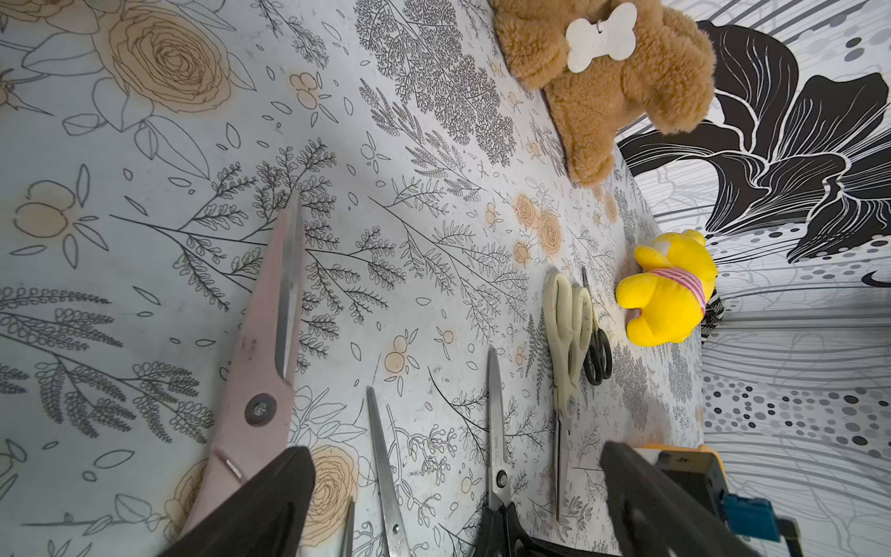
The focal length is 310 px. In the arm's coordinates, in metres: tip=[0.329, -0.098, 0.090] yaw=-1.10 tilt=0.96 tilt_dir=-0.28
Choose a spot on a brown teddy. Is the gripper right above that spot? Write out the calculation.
Brown teddy: pixel (660, 82)
Where the gripper would land: (335, 413)
Gap right in the picture ≈ 0.219 m
Gap up in the picture ≈ 0.233 m
Picture right, in the arm's axes = (cos(yaw), sin(yaw)) = (cos(-1.10), sin(-1.10)) = (0.454, -0.891)
Picture up, in the arm's axes = (-sin(yaw), cos(yaw)) = (0.891, 0.454)
Move = gap right × picture right + gap up × picture up = 0.219 × (0.454, -0.891) + 0.233 × (0.891, 0.454) = (0.307, -0.089) m
Goal = tip + move = (0.329, -0.098) + (0.307, -0.089) = (0.636, -0.187) m
Distance to move = √(0.307² + (-0.089)²) = 0.320 m
Lined up (within 0.02 m)? 0.320 ≥ 0.02, so no
